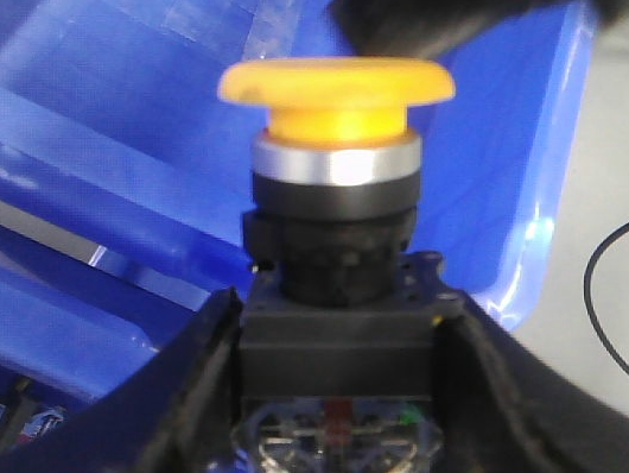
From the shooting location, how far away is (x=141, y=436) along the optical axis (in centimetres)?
7.4

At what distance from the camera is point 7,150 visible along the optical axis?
0.184 m

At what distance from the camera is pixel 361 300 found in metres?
0.112

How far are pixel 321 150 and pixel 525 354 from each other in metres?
0.049

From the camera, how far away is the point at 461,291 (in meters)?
0.119

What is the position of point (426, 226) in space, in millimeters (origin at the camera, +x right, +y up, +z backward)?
(60, 5, -309)

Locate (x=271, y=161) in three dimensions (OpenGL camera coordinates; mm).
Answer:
(-8, 14, -105)

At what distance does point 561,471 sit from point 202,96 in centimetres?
34.4

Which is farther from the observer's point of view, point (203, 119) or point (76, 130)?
point (203, 119)

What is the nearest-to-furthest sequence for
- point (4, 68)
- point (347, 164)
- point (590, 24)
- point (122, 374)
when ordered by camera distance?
point (347, 164)
point (122, 374)
point (590, 24)
point (4, 68)

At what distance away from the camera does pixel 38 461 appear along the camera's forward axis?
0.230ft

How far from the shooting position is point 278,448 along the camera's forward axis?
0.113m

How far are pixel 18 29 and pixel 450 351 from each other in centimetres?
36.0

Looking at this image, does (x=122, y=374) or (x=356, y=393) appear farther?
(x=122, y=374)

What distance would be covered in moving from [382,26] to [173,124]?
22.3 cm

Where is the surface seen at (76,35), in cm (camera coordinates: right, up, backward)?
(-14.9, 12.7, -36.9)

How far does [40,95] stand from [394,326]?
31.3 centimetres

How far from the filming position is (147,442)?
72 mm

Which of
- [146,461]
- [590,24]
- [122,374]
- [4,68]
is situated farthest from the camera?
[4,68]

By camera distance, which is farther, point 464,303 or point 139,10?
point 139,10

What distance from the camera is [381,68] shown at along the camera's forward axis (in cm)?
10.0

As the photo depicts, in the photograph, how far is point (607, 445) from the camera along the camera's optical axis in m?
0.073

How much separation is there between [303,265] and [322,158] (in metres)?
0.021
